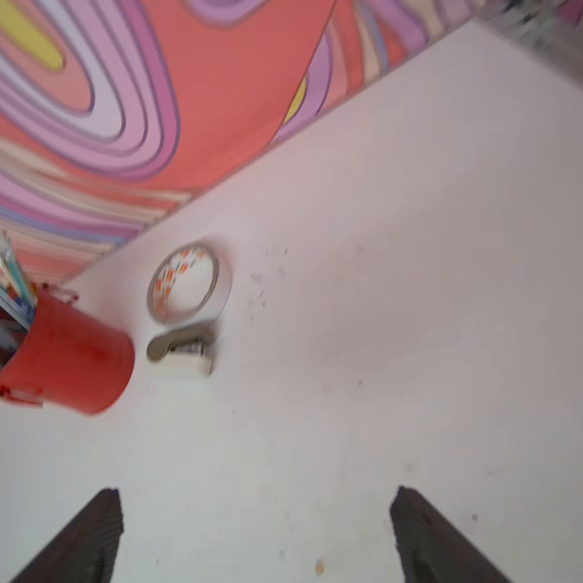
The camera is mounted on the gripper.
Would lifting the tape roll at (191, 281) straight up in the picture leave it on the right side of the image?
A. yes
B. no
Answer: B.
Seen from the camera, to align the gripper with the tape roll, should I move the tape roll left or right?
A. left
B. right
Answer: B.
